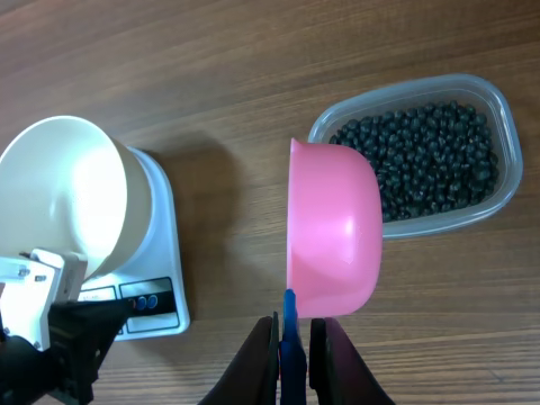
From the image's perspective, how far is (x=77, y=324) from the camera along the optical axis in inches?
12.85

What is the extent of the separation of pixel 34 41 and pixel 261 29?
0.34m

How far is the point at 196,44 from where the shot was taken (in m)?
0.44

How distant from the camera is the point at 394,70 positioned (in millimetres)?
362

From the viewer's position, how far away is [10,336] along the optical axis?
0.32 metres

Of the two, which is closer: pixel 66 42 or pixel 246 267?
pixel 246 267

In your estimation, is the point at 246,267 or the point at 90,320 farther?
the point at 246,267

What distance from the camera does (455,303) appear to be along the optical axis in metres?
0.32

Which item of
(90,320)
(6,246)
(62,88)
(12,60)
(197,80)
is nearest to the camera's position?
(90,320)

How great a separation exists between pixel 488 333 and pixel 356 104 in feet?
0.78

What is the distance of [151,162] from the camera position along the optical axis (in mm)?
423

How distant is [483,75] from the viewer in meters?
0.33

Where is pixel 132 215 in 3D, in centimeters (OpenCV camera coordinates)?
(-12.4, 1.2, 34.1)

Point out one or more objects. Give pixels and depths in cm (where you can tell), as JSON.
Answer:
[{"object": "scale", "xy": [163, 258], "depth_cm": 40.1}, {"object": "pink scoop", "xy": [331, 235]}, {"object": "clear tub", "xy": [511, 134]}, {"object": "white bowl", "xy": [56, 203], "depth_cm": 42.7}, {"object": "brown wood-grain counter", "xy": [113, 56], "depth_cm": 48.5}]

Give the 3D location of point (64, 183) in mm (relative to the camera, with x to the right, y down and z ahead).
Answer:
(-228, -21, 425)

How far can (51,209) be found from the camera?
1.394 feet

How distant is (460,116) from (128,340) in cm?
42.1

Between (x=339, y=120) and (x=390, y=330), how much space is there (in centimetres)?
20.2
